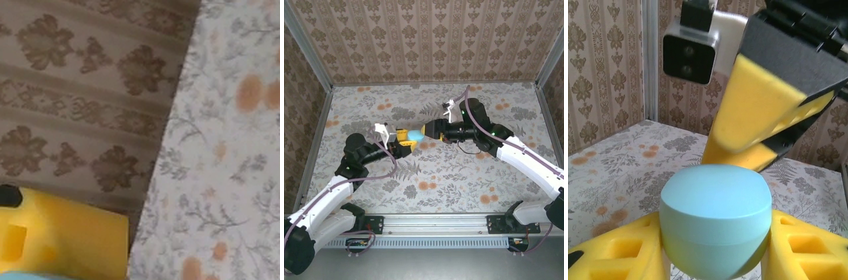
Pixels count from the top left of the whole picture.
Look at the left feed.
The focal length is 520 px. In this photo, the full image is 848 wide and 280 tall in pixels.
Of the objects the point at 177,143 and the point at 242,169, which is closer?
the point at 242,169

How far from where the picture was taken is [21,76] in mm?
659

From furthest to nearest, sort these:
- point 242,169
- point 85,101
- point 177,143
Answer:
point 85,101, point 177,143, point 242,169

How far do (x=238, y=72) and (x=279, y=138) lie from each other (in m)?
0.108

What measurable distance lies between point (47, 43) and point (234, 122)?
0.867 ft

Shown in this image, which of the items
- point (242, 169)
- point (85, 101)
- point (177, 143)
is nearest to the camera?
point (242, 169)

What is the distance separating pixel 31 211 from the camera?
0.465 ft

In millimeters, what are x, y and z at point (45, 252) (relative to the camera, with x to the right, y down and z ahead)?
(-25, 30, 136)

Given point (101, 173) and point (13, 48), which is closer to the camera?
point (13, 48)

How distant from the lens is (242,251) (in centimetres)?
49.4

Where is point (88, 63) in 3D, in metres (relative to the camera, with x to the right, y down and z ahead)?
(-0.067, -0.099, 0.690)

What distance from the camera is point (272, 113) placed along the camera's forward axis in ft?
1.628

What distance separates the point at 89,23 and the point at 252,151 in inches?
11.45

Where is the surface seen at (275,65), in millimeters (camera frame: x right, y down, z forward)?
(130, -71, 507)

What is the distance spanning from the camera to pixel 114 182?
744mm

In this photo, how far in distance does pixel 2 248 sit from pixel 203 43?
0.518m

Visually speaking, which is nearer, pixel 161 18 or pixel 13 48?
pixel 13 48

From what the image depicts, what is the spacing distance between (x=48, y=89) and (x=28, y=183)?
0.419ft

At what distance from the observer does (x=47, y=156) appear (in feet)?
2.280

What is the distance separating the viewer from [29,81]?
0.664 metres

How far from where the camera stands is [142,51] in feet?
2.352

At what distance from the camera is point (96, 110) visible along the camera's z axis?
709mm

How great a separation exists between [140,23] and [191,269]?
336 mm
